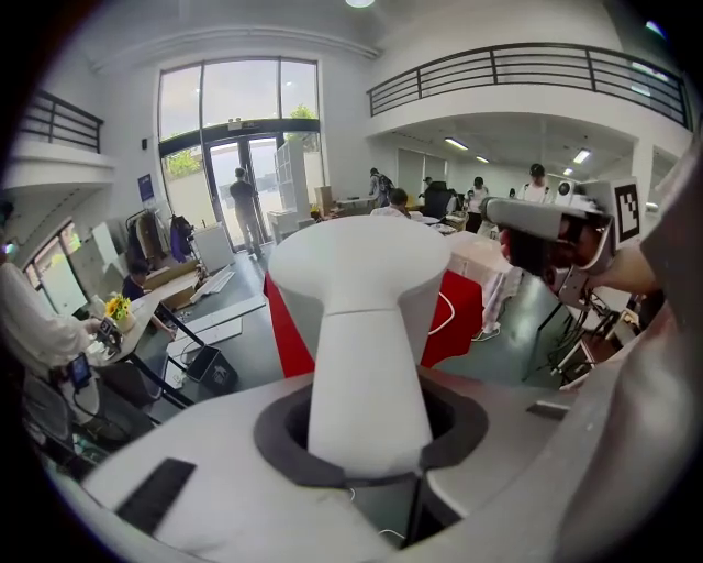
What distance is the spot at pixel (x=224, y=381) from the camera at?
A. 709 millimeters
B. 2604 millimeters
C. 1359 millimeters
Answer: A
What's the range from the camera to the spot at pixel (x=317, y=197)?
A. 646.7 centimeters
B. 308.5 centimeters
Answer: B
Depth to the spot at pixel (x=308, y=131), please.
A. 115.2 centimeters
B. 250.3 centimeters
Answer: B
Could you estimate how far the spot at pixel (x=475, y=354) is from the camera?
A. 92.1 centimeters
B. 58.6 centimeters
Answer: A
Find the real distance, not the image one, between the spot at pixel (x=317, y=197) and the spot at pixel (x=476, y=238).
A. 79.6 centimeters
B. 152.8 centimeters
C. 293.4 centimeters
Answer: C
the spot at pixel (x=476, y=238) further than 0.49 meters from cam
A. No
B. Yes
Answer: B
